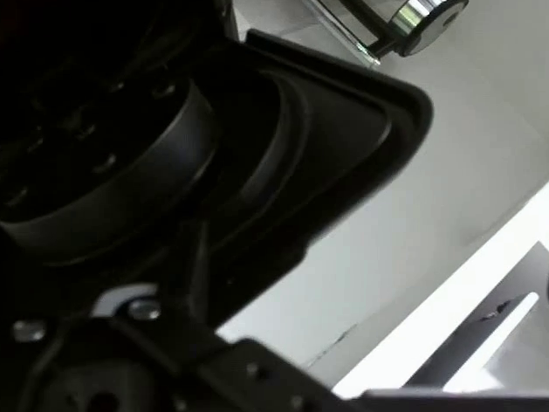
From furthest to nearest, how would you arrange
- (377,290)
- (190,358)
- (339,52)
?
1. (339,52)
2. (377,290)
3. (190,358)

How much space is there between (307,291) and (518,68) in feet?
2.02

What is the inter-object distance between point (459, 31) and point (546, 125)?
0.23 metres

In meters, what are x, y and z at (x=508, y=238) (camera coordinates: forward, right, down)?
(0.390, 0.140, 0.019)

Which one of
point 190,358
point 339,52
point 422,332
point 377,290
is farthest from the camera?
point 339,52

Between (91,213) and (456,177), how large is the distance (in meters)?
0.90

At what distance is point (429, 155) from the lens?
102.0 centimetres

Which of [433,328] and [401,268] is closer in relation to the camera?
[433,328]

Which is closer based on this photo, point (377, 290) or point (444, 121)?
point (377, 290)

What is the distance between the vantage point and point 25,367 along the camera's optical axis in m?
0.10

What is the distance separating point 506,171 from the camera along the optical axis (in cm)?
108.6

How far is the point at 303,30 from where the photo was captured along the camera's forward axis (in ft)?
3.21

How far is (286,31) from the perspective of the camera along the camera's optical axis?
96.1cm

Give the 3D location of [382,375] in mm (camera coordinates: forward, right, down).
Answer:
(303, 50, 78)

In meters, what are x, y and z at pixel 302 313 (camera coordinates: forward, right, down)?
(0.795, 0.034, 0.132)

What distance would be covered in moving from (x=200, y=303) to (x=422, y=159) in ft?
2.98

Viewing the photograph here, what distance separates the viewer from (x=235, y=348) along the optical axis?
0.319 ft

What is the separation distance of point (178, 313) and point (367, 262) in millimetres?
774

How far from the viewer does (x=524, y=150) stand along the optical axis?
44.67 inches

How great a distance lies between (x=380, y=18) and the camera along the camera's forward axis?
936 mm

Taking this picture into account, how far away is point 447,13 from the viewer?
3.083 ft

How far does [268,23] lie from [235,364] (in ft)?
2.97

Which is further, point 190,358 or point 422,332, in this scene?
point 422,332
